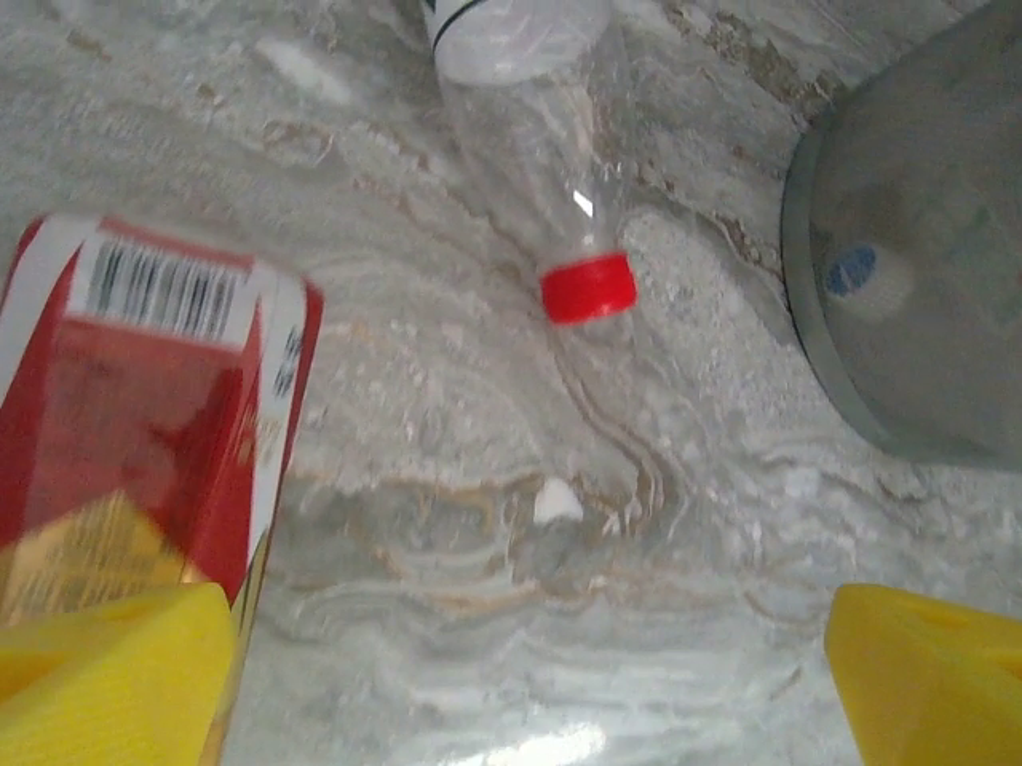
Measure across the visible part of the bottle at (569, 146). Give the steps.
Physical size ≈ 5.6 cm
Opposite edges: (468, 169), (630, 133)
Size in the image = √((630 − 468)² + (169 − 133)²) = 166 px
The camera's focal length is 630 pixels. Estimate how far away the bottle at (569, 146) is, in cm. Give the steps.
Distance from the camera = focal length × physical size / size in the image = 630 × 5.6 / 166 = 21.3 cm
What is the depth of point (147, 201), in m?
0.19
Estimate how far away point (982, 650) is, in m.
0.07
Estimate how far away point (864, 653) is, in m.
0.08
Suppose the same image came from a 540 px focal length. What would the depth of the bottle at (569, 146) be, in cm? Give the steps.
Distance from the camera = focal length × physical size / size in the image = 540 × 5.6 / 166 = 18.2 cm
